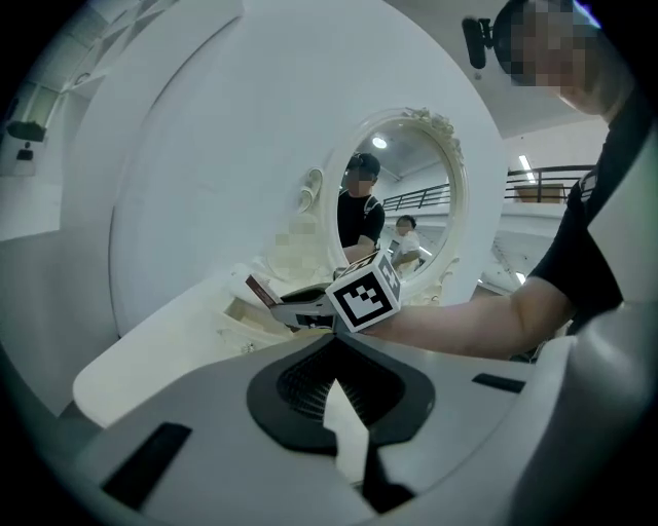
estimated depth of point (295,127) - 14.5 inches
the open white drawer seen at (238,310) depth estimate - 12.0 inches
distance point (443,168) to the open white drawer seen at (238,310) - 32.0 inches
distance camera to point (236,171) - 14.7 inches
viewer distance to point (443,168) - 18.6 inches
